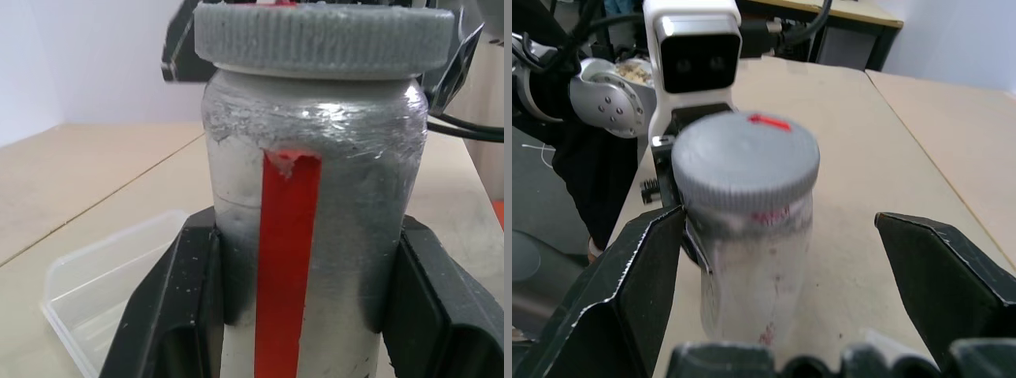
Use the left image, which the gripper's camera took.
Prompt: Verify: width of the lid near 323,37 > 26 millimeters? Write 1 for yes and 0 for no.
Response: 0

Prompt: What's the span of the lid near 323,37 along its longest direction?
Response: 43 millimeters.

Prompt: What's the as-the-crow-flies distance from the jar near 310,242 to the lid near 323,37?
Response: 34 millimeters.

